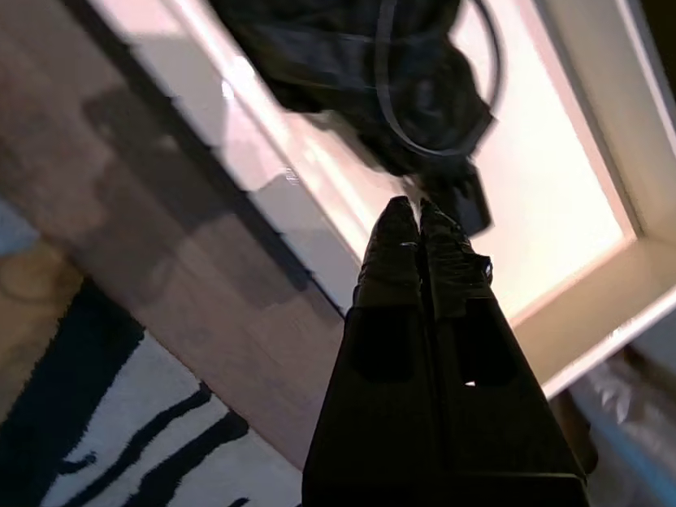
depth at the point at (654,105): 10.8 inches.
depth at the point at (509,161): 13.1 inches.
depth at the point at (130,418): 26.0 inches.
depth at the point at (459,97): 10.3 inches.
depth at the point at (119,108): 22.0 inches.
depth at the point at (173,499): 27.7 inches.
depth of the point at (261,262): 25.2 inches.
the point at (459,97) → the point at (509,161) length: 3.5 inches.
